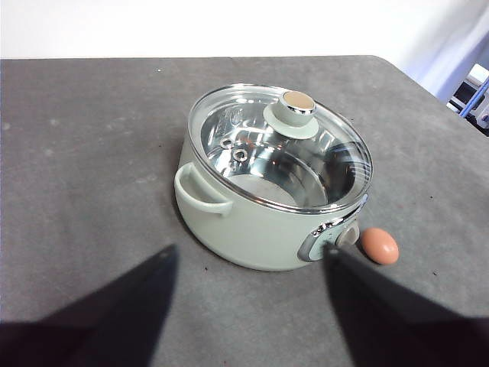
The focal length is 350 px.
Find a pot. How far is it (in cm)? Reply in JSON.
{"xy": [273, 175], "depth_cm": 54.2}
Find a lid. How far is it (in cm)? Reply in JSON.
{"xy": [280, 149], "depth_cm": 51.6}
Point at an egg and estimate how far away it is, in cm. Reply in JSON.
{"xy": [380, 248], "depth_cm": 49.9}
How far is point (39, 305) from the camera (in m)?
0.356
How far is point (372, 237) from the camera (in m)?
0.510
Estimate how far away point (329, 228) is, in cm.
38.1
